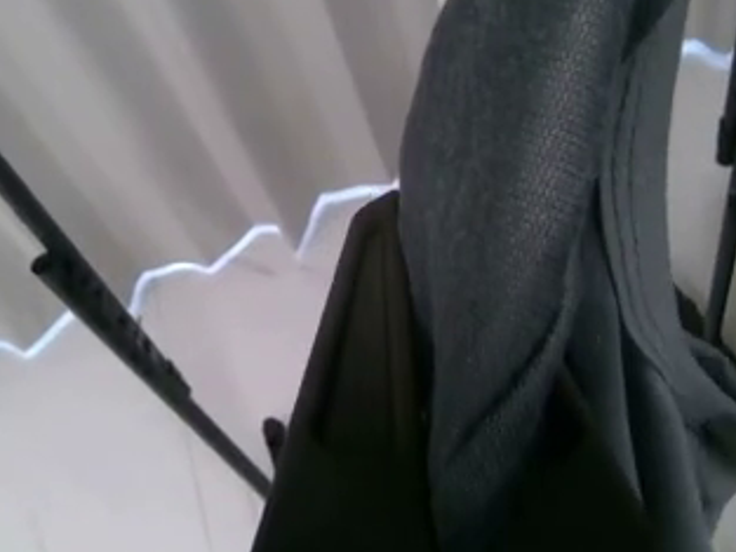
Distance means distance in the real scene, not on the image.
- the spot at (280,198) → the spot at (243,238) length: 0.14 meters
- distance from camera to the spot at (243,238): 1.61 meters
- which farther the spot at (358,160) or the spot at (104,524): the spot at (358,160)
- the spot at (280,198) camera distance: 1.53 meters
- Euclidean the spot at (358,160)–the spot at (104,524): 0.83 meters
